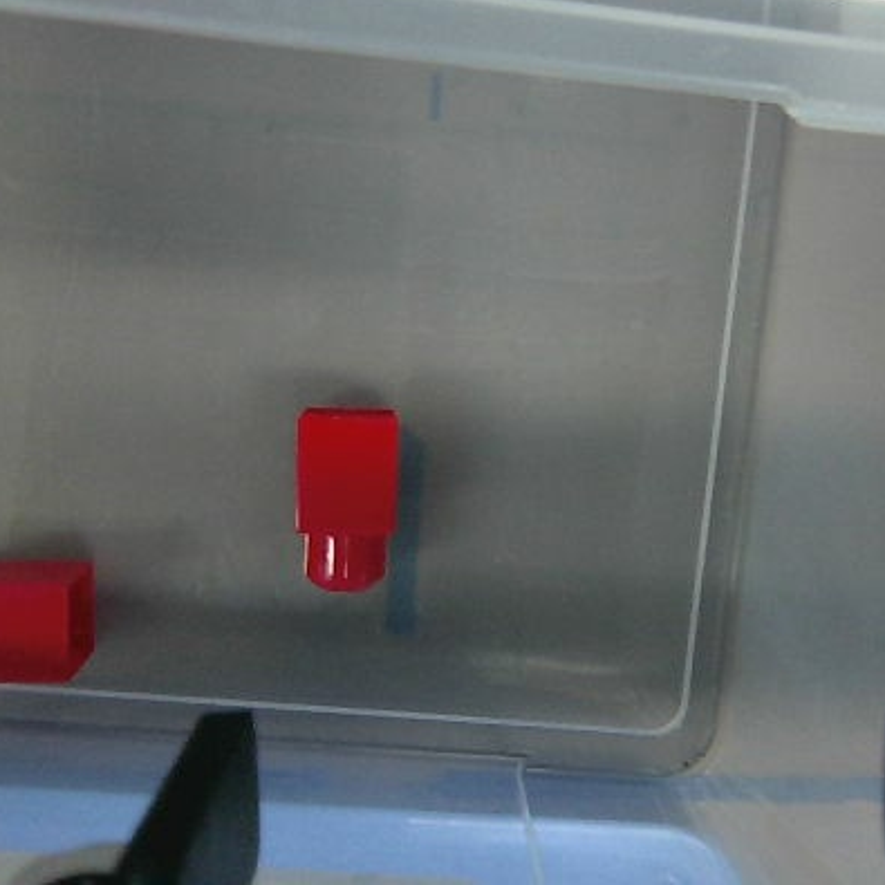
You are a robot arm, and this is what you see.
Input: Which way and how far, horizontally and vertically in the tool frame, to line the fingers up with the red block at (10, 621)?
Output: left: 6.7 in; down: 1.9 in
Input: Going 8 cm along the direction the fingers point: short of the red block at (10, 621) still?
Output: yes
